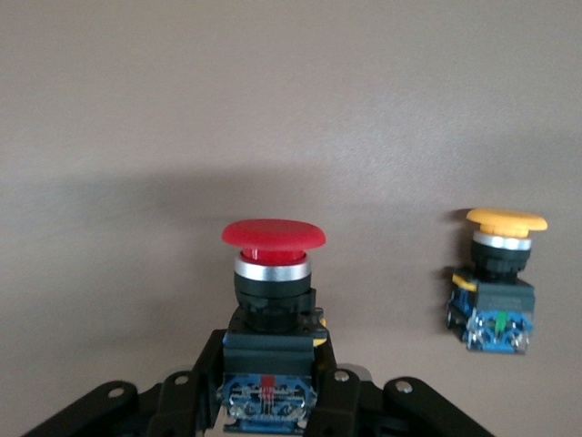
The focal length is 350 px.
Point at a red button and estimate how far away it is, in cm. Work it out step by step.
Location: (271, 241)
Endpoints: (225, 241), (325, 241)
Size in pixels = 325 - 225 = 100 px
True size: about 3.7 cm
Depth = focal length * true size / size in pixels = 350 * 3.7 / 100 = 12.9 cm
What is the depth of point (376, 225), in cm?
21.3
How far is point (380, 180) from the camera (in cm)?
21.0
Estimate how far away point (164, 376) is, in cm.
22.3
